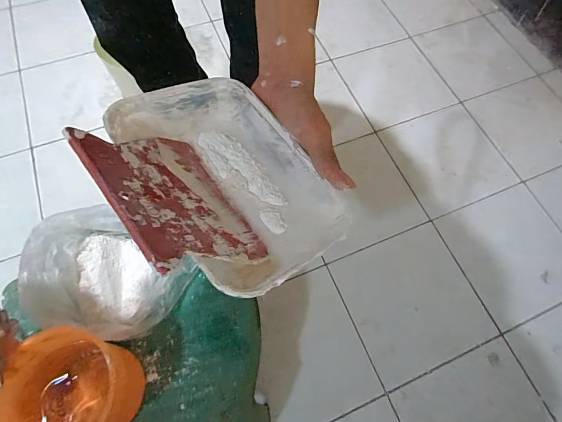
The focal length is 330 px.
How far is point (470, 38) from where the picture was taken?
3.334 feet

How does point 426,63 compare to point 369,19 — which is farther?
point 369,19

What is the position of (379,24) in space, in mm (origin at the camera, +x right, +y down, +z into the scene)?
(345, -648, 1155)

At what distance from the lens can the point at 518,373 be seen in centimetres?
67.7

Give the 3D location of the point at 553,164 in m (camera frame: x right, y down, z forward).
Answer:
(0.761, -0.129, 0.895)

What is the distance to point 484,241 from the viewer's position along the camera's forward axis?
0.796 m

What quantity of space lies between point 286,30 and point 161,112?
12.4 cm

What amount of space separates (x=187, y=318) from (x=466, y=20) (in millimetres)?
1215

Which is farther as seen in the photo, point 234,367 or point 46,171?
point 46,171

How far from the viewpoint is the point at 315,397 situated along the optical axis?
682 millimetres

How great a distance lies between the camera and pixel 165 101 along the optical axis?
26.5cm

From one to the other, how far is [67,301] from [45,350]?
80mm

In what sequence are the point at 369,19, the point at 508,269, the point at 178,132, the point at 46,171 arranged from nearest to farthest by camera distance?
the point at 178,132
the point at 508,269
the point at 46,171
the point at 369,19

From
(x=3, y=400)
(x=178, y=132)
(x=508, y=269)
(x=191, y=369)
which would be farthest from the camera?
(x=508, y=269)

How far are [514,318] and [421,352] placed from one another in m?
0.229

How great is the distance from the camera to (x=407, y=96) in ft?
3.196

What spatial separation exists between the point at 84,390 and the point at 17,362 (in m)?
0.095

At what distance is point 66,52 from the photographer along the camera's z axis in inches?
42.45

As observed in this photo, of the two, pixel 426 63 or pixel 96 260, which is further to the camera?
pixel 426 63

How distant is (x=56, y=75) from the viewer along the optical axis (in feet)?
3.325

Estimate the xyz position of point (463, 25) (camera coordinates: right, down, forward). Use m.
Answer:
(0.586, -0.591, 1.048)

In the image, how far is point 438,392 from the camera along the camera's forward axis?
0.676 meters

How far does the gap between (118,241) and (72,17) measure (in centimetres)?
96.3
